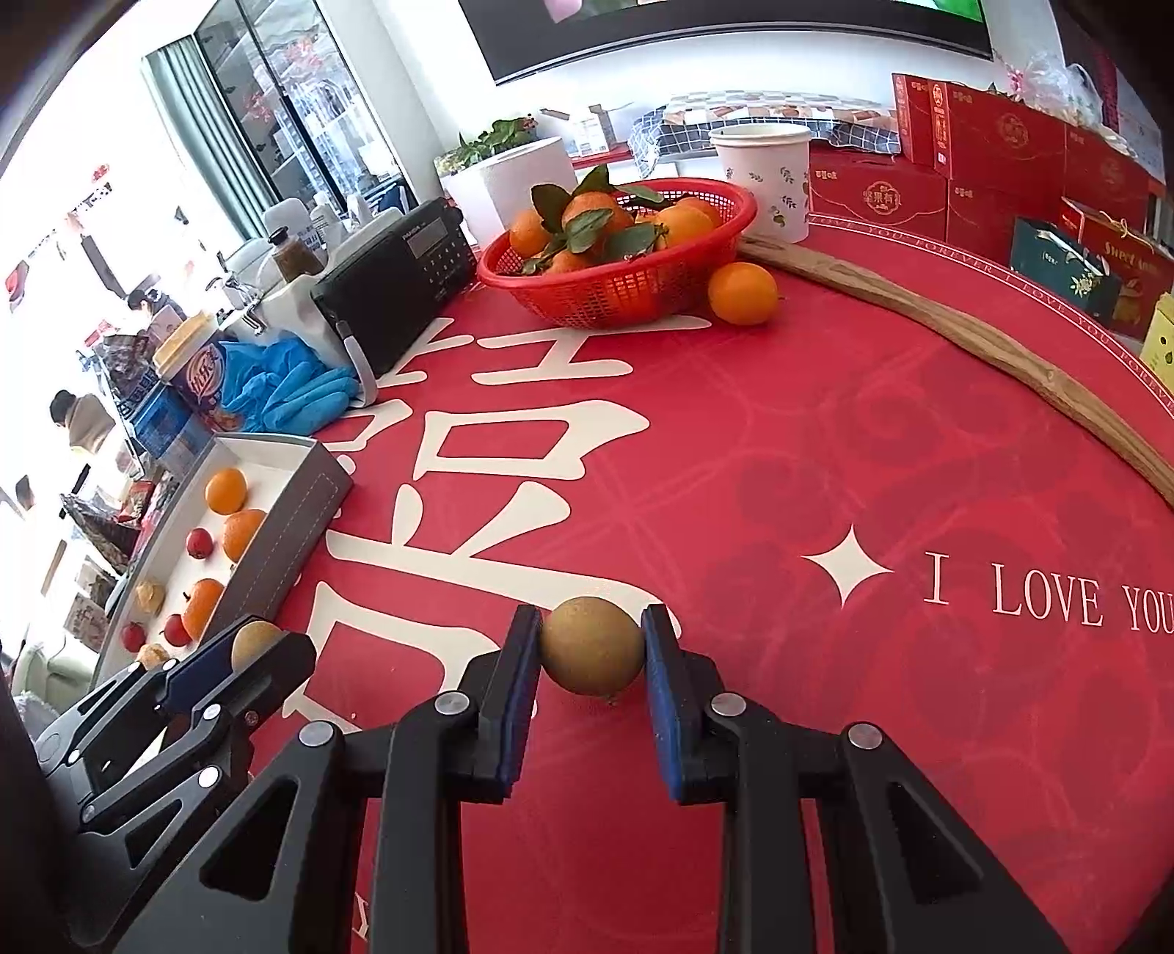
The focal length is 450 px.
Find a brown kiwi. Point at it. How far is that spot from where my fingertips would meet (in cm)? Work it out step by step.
Where the fingertips would meet: at (595, 627), depth ≈ 12.9 cm
Brown kiwi: at (593, 647), depth ≈ 10.4 cm
Forward = object depth − fingertip depth = 10.4 − 12.9 = -2.5 cm
Right of the fingertips ≈ -0.1 cm
Down from the fingertips ≈ -0.2 cm
Total distance = √(forward² + right² + down²) = √((-2.5)² + (-0.1)² + (-0.2)²) = 2.5 cm
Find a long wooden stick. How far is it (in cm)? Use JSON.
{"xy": [955, 326], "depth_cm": 16.0}
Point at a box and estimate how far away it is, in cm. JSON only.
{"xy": [882, 190], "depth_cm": 78.5}
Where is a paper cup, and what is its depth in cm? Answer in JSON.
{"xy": [764, 157], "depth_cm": 20.9}
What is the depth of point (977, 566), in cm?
10.8
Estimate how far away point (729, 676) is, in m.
0.119
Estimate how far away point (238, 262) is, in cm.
24.4
